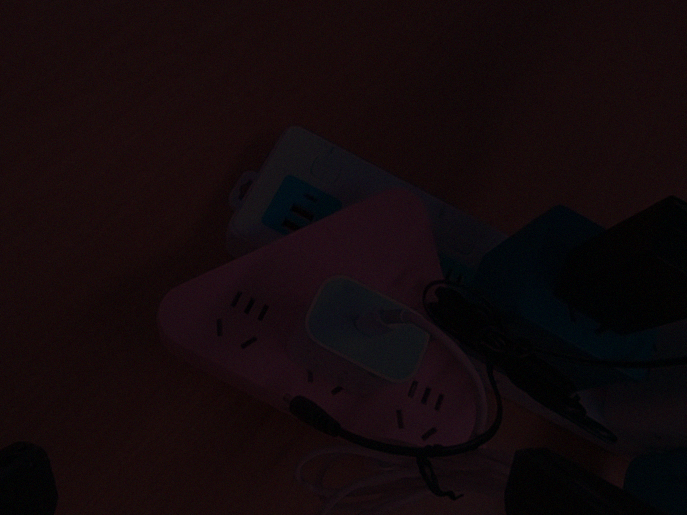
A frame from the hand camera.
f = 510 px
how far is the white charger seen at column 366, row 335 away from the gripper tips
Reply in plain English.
Distance is 0.086 m.

